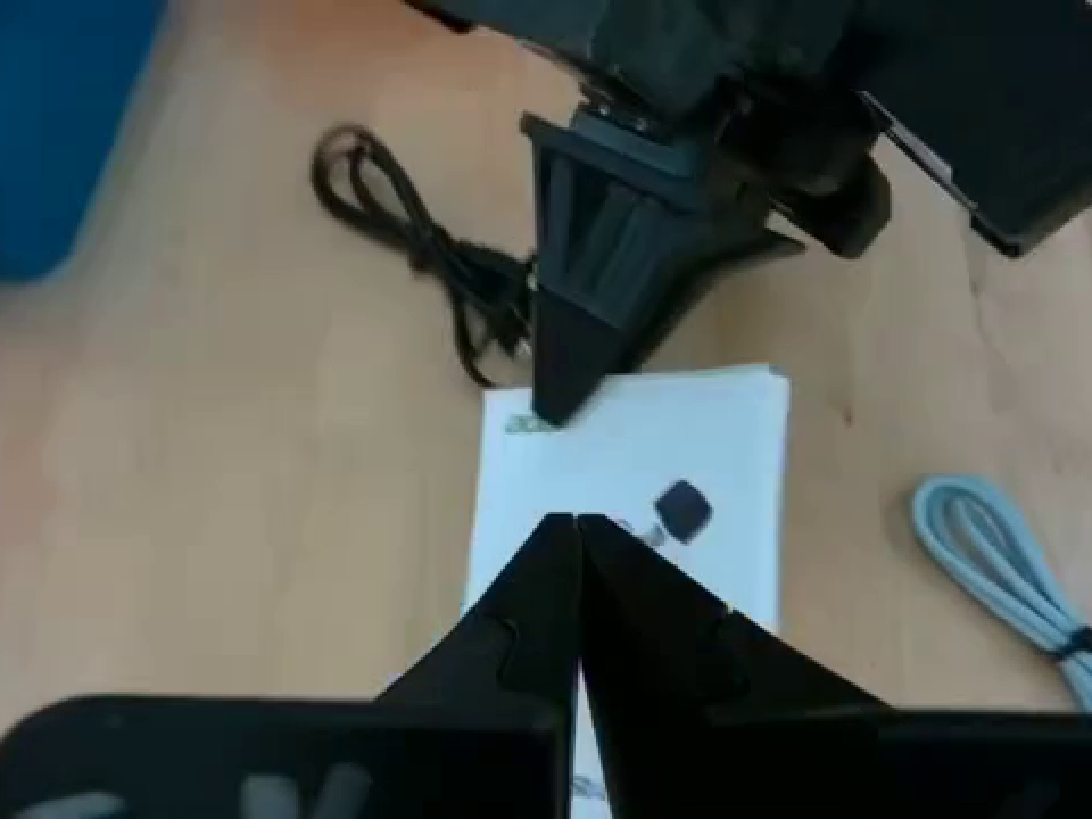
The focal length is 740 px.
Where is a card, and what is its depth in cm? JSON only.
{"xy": [633, 492], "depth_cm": 20.4}
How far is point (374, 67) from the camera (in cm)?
32.2
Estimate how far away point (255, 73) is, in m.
0.321
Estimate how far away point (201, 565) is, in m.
0.240
